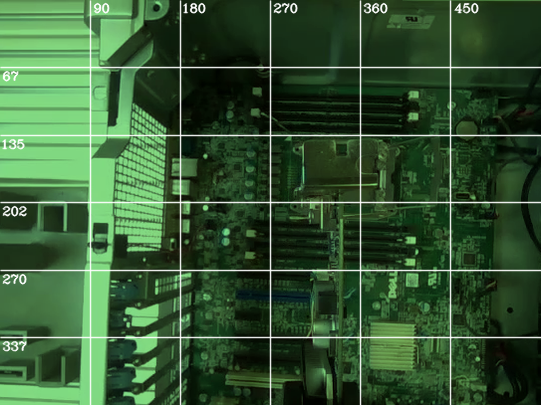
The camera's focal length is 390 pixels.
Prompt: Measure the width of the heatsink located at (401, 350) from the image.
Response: 4.4cm

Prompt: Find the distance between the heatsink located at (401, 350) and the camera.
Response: 37.1cm

